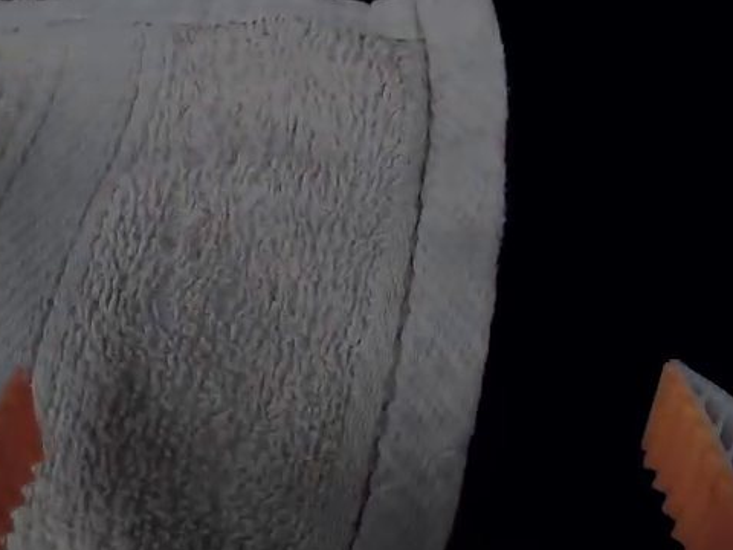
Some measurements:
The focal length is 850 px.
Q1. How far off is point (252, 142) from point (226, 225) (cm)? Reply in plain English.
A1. The distance of point (226, 225) from point (252, 142) is about 1.6cm.

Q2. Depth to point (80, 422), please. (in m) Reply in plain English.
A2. Point (80, 422) sits 0.127m from the camera.

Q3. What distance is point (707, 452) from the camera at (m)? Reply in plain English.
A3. The depth of point (707, 452) is 0.104m.

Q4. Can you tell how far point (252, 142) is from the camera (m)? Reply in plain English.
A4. Seen from the camera, point (252, 142) lies at a depth of 0.145m.

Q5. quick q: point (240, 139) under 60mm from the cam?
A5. no

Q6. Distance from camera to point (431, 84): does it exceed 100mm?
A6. yes

